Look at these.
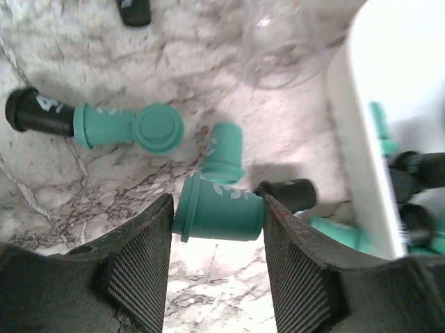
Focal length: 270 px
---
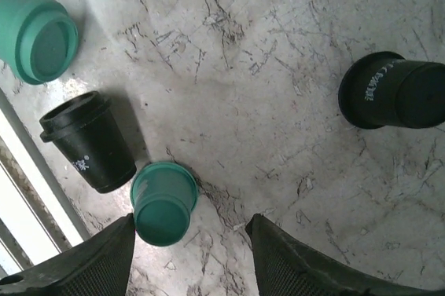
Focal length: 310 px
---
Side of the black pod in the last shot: right.
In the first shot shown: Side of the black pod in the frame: left.
